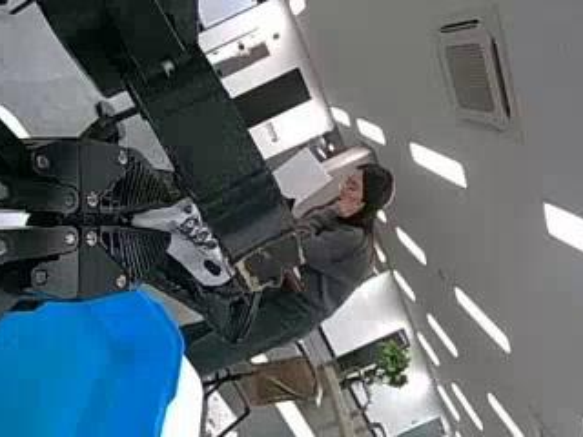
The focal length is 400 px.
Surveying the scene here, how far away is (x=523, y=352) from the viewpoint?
4.26m

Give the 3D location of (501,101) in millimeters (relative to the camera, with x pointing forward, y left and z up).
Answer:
(2812, -1511, 846)

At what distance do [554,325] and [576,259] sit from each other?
94.9cm

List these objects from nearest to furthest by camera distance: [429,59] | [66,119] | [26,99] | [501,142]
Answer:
[26,99]
[66,119]
[501,142]
[429,59]

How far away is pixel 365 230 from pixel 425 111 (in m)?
2.90

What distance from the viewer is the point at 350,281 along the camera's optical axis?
1607 millimetres

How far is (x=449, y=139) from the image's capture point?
3.86 m

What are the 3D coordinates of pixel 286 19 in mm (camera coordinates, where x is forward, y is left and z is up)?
(7455, 85, 3790)

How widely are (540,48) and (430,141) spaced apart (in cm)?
193.3

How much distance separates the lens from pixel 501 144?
3.09 meters

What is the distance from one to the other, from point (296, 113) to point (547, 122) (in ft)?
19.29

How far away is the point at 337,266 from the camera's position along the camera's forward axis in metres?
1.59

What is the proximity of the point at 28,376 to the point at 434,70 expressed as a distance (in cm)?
385.5

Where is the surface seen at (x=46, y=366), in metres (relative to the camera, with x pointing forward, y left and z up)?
(0.433, 0.269, -0.163)

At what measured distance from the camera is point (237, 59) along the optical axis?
756.3 cm

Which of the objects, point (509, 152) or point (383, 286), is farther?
point (383, 286)

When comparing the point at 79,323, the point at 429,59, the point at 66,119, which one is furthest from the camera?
the point at 429,59

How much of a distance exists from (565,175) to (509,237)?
1.11m

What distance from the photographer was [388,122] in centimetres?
516.5

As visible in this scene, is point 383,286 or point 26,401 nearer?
point 26,401

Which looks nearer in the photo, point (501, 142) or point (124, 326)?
point (124, 326)

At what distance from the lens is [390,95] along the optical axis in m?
4.76

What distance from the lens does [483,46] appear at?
9.094ft
